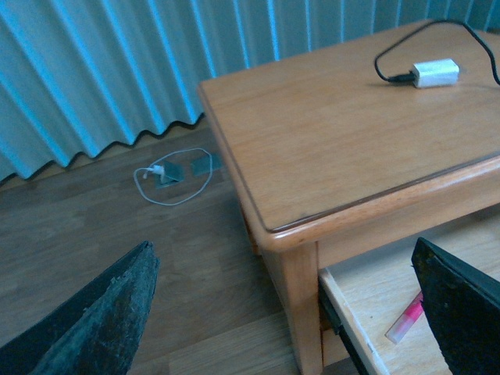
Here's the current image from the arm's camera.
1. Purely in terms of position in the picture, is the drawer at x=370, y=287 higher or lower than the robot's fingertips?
In the picture, the drawer at x=370, y=287 appears lower than the robot's fingertips.
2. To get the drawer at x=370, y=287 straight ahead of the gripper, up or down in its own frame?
To aim directly at the drawer at x=370, y=287, the end effector must shift, in its own frame, down.
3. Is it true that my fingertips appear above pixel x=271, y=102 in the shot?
No.
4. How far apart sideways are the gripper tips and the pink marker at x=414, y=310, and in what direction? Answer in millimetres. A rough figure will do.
The sideways correction needed to align the end effector with the pink marker at x=414, y=310 is 201 mm right.
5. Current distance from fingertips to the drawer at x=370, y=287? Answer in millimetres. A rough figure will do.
The straight-line distance between the gripper tips and the drawer at x=370, y=287 is 390 mm.
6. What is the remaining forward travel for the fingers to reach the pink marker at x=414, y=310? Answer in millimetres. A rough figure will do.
The remaining forward travel before the fingers are even with the pink marker at x=414, y=310 is 188 mm.
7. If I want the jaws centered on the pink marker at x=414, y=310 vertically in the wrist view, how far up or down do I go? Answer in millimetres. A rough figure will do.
Looking through the wrist camera, the vertical separation between the gripper's forward line and the pink marker at x=414, y=310 is 263 mm down.
